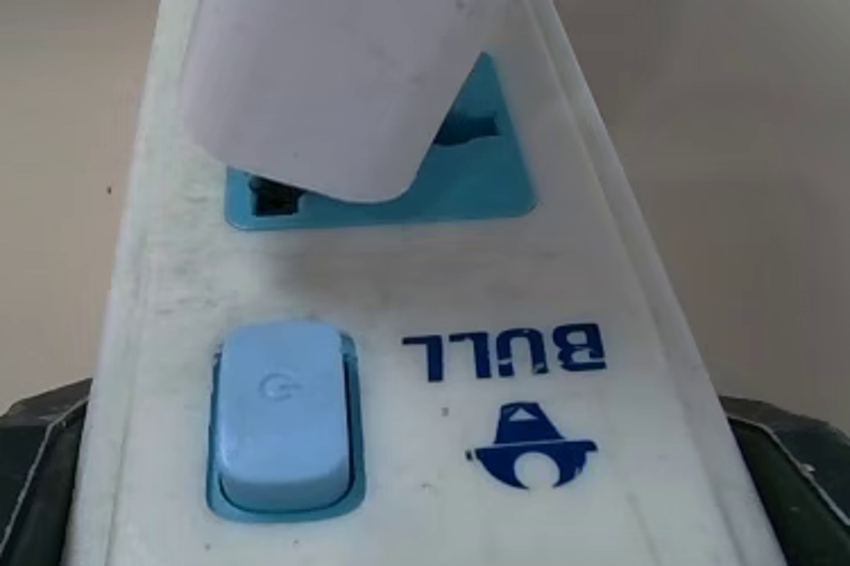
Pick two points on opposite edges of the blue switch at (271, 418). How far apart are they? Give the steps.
Real span ≈ 1.1 cm
Endpoints: (214, 418), (350, 418)
Span in pixels = 350 - 214 = 136 px
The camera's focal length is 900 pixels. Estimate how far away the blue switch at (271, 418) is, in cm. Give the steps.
Distance = focal length × real span / span in pixels = 900 × 1.1 / 136 = 7.3 cm
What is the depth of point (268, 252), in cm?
8.7
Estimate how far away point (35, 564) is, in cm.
6.6
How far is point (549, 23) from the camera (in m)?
0.115
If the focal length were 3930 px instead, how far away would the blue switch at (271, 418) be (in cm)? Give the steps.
Distance = focal length × real span / span in pixels = 3930 × 1.1 / 136 = 31.8 cm
